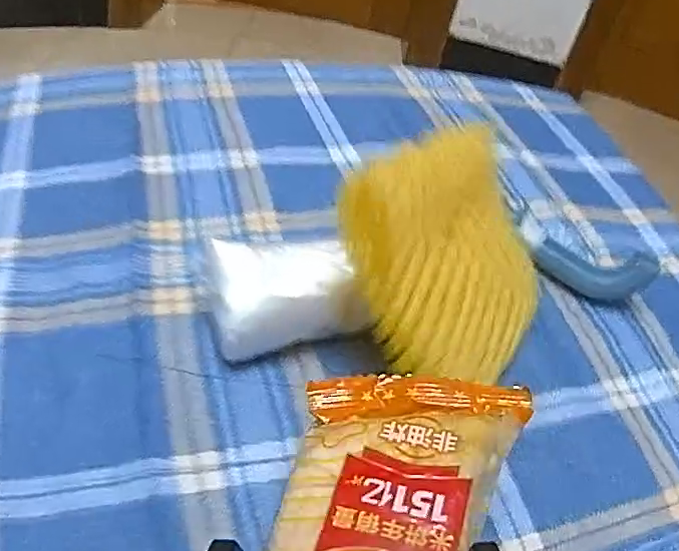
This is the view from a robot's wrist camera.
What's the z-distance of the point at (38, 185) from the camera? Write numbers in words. Two hundred forty-seven millimetres.
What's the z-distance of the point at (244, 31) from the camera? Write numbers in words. One thousand seven hundred sixty-nine millimetres.
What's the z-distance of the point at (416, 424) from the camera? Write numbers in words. One hundred twenty-five millimetres.
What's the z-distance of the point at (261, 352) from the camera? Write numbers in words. One hundred ninety-three millimetres.
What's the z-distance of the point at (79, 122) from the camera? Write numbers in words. Two hundred eighty-seven millimetres.
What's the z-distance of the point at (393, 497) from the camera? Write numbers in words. One hundred ten millimetres.
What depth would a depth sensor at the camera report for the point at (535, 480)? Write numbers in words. One hundred eighty millimetres.
